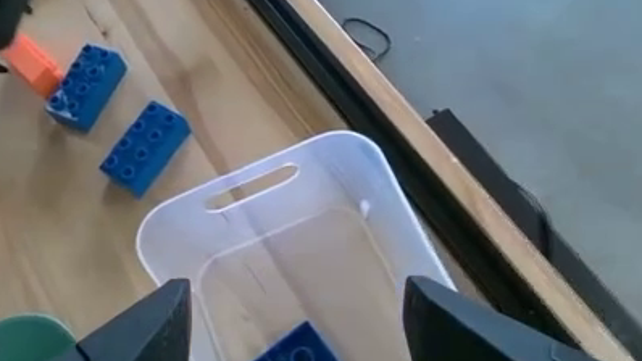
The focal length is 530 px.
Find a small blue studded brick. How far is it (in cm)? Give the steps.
Location: (94, 73)
Edge pixels: (63, 124), (109, 50)
Apparent size = √((109 - 63)² + (124 - 50)²) = 87 px
True size ≈ 6.7 cm
Depth = focal length · true size / apparent size = 530 · 6.7 / 87 = 40.8 cm
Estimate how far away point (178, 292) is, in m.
0.097
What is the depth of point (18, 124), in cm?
41.6
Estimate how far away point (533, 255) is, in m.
0.313
